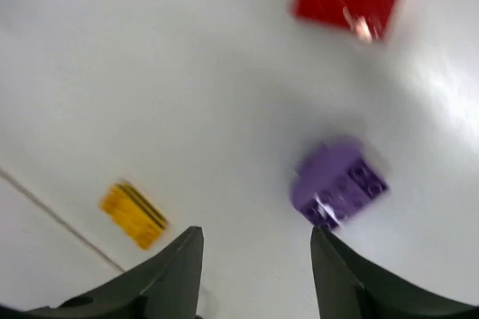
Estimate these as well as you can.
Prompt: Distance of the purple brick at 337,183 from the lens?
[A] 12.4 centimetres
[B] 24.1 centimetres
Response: [B]

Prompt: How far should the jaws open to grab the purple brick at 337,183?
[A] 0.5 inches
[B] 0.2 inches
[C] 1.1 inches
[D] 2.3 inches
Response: [D]

